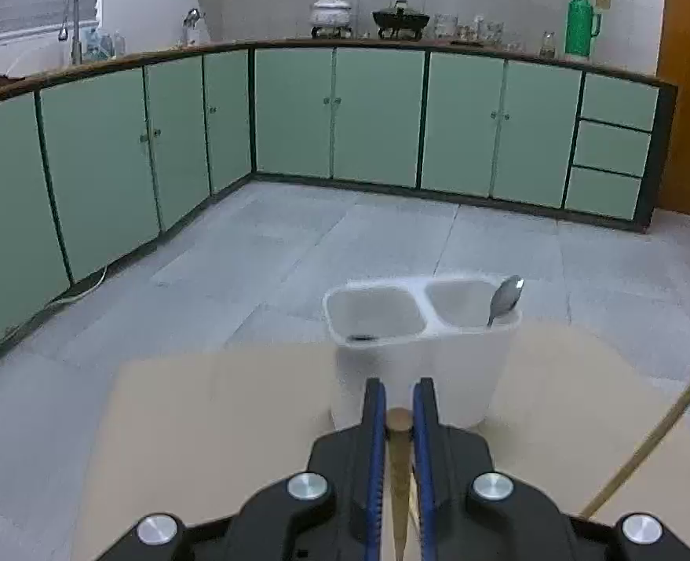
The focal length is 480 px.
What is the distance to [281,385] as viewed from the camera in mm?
460

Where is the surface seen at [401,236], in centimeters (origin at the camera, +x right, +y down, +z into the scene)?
(23.6, -18.6, 200.9)

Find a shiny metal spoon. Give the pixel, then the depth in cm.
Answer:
(506, 300), 37.2 cm

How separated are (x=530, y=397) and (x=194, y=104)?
1971mm

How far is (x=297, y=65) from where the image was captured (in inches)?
89.82

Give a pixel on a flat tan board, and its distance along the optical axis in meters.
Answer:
(208, 445), 0.392 meters

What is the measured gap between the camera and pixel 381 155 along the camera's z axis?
93.39 inches

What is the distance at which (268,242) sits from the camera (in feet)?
6.395

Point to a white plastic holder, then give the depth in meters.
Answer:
(423, 359), 0.347 meters

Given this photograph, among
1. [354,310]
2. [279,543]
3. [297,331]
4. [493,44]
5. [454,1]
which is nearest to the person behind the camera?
[279,543]

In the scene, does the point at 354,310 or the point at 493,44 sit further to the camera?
the point at 493,44

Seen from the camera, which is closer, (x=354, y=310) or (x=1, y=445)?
(x=354, y=310)

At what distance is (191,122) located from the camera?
6.491 feet

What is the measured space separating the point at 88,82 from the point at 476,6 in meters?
2.027

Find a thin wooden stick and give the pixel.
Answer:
[399,470]

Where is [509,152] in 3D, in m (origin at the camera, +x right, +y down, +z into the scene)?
(0.771, -0.611, 2.133)

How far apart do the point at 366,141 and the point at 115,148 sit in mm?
1254

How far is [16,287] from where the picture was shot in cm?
127.0

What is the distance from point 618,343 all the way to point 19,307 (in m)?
1.904

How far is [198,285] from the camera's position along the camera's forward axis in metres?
1.639

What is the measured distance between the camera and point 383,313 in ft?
1.270
